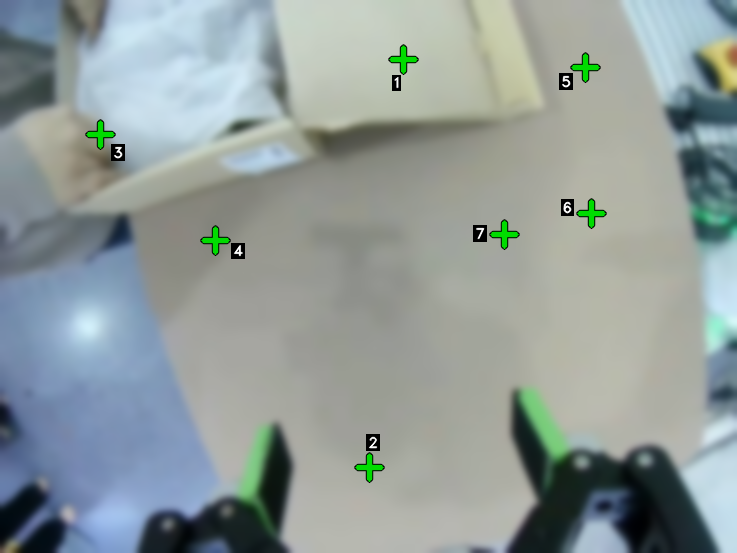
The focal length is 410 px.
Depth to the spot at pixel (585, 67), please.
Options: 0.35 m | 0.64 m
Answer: 0.35 m
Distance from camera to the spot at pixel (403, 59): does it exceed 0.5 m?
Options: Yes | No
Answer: No
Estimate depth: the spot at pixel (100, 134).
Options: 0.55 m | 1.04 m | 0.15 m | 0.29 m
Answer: 0.29 m
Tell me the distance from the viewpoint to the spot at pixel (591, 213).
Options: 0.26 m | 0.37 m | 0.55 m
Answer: 0.37 m
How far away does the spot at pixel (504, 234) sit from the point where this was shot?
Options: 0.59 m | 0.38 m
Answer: 0.38 m
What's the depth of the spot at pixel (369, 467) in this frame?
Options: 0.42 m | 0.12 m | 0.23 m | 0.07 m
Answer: 0.42 m
